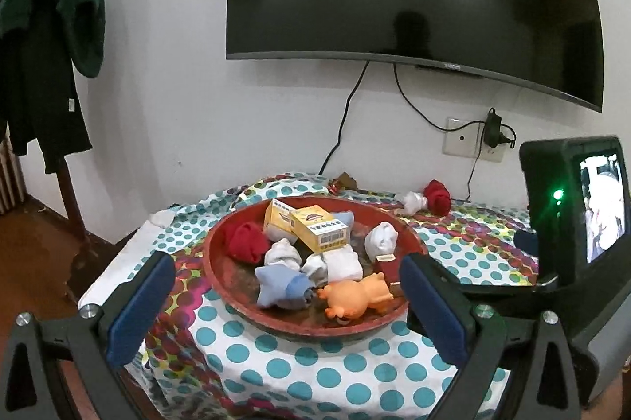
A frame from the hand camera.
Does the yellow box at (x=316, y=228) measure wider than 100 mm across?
No
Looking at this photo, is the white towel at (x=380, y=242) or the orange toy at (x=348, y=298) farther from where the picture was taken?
white towel
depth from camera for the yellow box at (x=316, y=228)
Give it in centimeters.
35.8
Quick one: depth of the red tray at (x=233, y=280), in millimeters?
351
